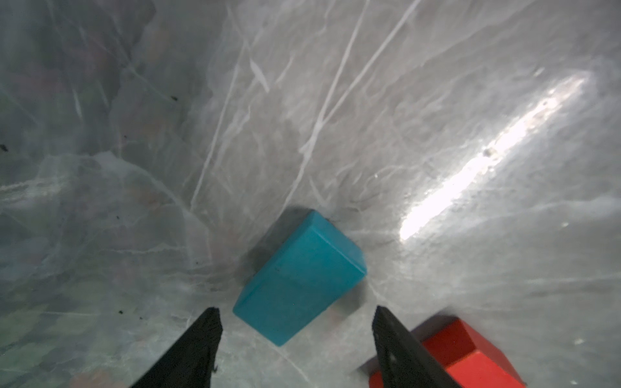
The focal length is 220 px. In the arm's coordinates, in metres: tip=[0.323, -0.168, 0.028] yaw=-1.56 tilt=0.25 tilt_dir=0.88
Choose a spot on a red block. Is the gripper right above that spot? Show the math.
Red block: pixel (470, 356)
Going straight down, the gripper lands at: (303, 313)
Error right in the image ≈ 0.069 m
Error up in the image ≈ -0.010 m
Image right, in the arm's axes = (cos(yaw), sin(yaw)) = (cos(-1.56), sin(-1.56)) = (0.011, -1.000)
Image up, in the arm's axes = (-sin(yaw), cos(yaw)) = (1.000, 0.011)
Move = error right × image right + error up × image up = 0.069 × (0.011, -1.000) + (-0.010) × (1.000, 0.011) = (-0.009, -0.069) m
New position = tip + move = (0.323, -0.168) + (-0.009, -0.069) = (0.314, -0.237) m
Distance to move = √((-0.009)² + (-0.069)²) = 0.070 m
Lined up (within 0.02 m)? 0.070 ≥ 0.02, so no
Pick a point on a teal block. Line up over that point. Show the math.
Teal block: pixel (298, 279)
Going straight down, the gripper lands at: (303, 313)
Error right in the image ≈ -0.002 m
Error up in the image ≈ 0.018 m
Image right, in the arm's axes = (cos(yaw), sin(yaw)) = (cos(-1.56), sin(-1.56)) = (0.011, -1.000)
Image up, in the arm's axes = (-sin(yaw), cos(yaw)) = (1.000, 0.011)
Move = error right × image right + error up × image up = -0.002 × (0.011, -1.000) + 0.018 × (1.000, 0.011) = (0.018, 0.002) m
New position = tip + move = (0.323, -0.168) + (0.018, 0.002) = (0.341, -0.166) m
Distance to move = √(0.018² + 0.002²) = 0.018 m
Lined up already (within 0.02 m)? 0.018 < 0.02, so yes
